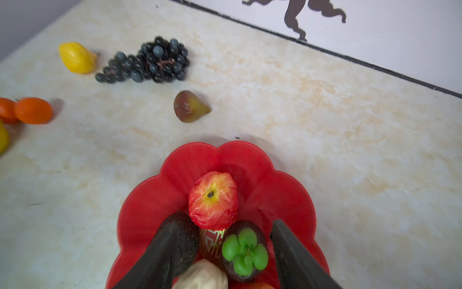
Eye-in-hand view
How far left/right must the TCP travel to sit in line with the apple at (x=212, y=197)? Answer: 1.6 centimetres left
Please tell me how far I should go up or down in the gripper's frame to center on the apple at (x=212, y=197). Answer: 5.7 centimetres down
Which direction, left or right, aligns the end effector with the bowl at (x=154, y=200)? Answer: left
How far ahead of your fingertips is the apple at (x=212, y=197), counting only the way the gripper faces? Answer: ~8.2 centimetres
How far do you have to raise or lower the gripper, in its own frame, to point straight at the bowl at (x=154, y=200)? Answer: 8.2 centimetres down
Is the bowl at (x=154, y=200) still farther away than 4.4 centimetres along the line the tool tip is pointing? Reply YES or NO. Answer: YES
